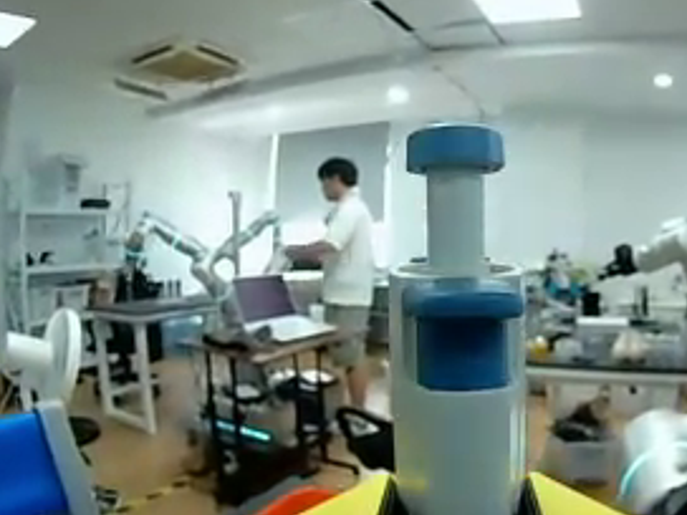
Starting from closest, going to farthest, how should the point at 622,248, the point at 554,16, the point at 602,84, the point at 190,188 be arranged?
the point at 622,248
the point at 554,16
the point at 602,84
the point at 190,188

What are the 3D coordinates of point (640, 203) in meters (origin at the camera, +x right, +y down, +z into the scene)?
(2.675, -0.524, 4.340)

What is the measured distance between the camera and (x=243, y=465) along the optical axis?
8.058 feet

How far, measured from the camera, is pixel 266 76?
4.502 meters

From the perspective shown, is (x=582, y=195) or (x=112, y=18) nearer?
(x=112, y=18)

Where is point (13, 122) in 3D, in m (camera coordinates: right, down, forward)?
(-2.979, -1.181, 4.000)

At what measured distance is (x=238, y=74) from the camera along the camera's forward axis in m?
4.371

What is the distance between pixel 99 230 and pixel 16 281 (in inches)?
38.17

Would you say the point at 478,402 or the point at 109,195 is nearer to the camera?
the point at 478,402

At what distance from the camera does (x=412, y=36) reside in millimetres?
3554

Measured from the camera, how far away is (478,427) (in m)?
0.081

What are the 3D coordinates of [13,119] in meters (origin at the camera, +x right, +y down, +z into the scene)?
(-2.985, -1.205, 4.002)

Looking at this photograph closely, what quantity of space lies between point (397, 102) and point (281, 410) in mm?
3240

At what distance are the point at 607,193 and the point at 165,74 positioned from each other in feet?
13.304

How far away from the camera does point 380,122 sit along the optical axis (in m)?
5.663

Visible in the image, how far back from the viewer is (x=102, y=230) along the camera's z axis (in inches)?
185.94

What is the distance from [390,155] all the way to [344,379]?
3.112 m

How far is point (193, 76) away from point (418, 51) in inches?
74.22

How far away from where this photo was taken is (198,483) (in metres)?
2.379

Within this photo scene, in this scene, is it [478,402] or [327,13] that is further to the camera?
[327,13]

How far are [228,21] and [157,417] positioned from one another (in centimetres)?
261.6

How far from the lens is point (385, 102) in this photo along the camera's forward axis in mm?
4908

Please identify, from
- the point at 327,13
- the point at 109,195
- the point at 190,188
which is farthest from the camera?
the point at 190,188
